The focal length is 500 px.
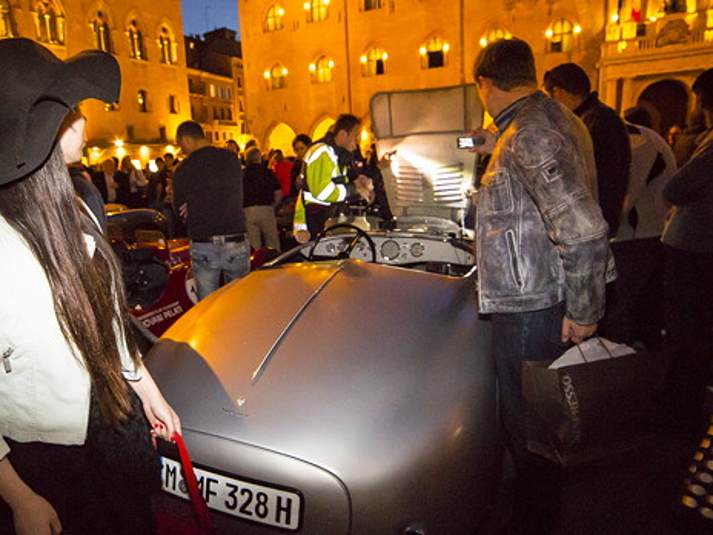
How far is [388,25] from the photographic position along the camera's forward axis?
83.7 feet

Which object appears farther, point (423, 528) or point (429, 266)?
point (429, 266)

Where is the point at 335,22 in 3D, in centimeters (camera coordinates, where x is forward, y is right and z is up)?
(2623, -129, 1235)

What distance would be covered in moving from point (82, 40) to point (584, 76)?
88.9 ft

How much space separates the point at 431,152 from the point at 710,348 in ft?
9.94

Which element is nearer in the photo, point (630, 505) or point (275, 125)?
point (630, 505)

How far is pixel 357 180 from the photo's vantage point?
527cm

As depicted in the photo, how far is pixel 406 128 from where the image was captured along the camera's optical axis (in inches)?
229

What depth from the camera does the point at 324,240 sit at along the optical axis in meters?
3.26

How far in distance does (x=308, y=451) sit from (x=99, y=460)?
0.66 meters

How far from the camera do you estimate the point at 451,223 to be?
4.18m

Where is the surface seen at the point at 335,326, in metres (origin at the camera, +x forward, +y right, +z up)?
(2.10, -0.10, -0.25)

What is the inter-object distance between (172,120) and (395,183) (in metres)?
27.5

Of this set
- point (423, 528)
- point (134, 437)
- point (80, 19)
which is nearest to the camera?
point (134, 437)

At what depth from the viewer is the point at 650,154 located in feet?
13.2

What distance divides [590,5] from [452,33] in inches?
210

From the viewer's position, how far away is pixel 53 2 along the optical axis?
74.1 ft

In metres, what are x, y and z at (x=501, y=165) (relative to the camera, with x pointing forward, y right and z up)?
(2.24, 0.57, 0.41)

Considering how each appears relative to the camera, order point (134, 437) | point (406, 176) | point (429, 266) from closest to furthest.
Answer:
point (134, 437) < point (429, 266) < point (406, 176)

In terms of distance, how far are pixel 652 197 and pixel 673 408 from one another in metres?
1.46

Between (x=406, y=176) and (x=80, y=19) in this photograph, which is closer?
(x=406, y=176)

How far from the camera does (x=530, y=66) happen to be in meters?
2.29

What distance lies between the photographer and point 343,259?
276cm
